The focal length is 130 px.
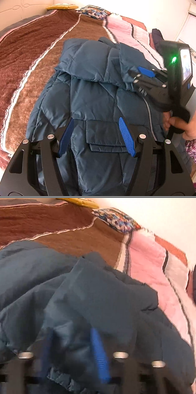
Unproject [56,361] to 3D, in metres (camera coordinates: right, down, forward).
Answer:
(-0.035, 0.059, 0.102)

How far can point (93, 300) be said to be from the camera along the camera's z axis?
129mm

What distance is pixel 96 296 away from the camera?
0.13 meters

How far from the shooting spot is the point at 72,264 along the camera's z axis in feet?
0.67

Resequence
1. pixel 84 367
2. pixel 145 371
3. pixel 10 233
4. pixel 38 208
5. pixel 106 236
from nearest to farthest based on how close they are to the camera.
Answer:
pixel 145 371 → pixel 84 367 → pixel 10 233 → pixel 38 208 → pixel 106 236

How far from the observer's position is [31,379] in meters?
0.05

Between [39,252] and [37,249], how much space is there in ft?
0.04

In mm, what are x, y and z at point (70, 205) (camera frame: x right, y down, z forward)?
(-217, -886, 1036)

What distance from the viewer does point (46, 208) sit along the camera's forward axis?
27.71 inches

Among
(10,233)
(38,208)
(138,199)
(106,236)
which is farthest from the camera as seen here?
(138,199)

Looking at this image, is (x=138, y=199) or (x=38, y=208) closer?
(x=38, y=208)

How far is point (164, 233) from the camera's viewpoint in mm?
1355

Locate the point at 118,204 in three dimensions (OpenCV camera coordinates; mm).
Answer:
(309, -1115, 1308)

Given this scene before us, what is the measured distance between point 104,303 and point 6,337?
0.10 metres

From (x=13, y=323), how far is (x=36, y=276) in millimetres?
69

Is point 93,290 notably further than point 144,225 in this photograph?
No

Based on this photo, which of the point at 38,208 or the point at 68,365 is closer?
the point at 68,365

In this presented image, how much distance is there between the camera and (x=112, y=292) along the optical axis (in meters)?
0.14

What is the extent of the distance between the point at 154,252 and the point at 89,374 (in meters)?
1.22

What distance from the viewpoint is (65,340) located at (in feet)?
0.35

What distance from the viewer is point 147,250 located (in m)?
1.07

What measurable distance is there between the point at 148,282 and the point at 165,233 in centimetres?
125.7

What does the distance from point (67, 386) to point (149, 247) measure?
122.0 centimetres
